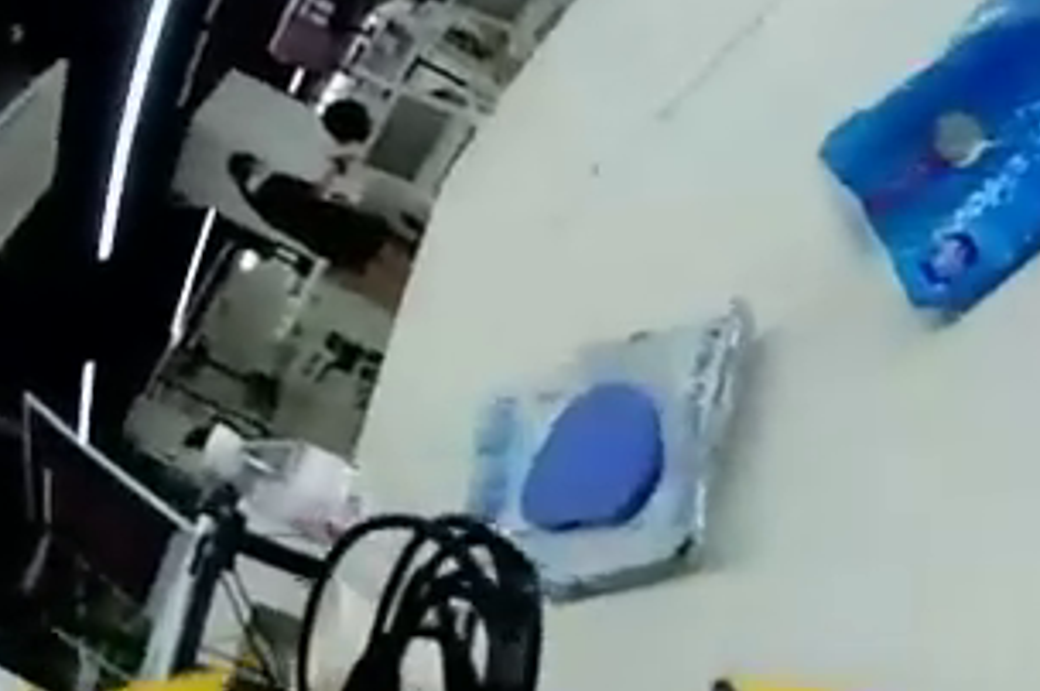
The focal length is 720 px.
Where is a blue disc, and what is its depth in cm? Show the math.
Position in the image: (596, 470)
Edges: (568, 527), (638, 387)
Apparent size = √((638 - 568)² + (527 - 387)²) = 157 px
True size ≈ 7.5 cm
Depth = focal length · true size / apparent size = 720 · 7.5 / 157 = 34.4 cm
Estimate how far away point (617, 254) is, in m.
0.449
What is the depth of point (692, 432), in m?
0.269
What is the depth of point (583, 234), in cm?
52.3
